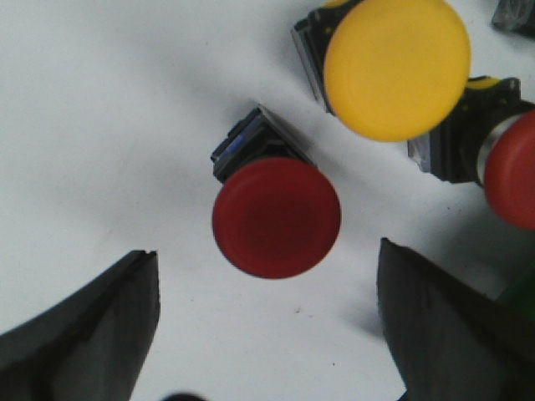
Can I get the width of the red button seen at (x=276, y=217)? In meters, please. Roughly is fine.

Approximately 0.04 meters.

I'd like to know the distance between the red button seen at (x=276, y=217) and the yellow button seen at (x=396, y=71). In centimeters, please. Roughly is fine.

5 centimeters

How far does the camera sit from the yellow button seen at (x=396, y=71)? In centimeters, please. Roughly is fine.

11 centimeters or so.

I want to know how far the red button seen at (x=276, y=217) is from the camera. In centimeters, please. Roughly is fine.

Estimated at 12 centimeters.

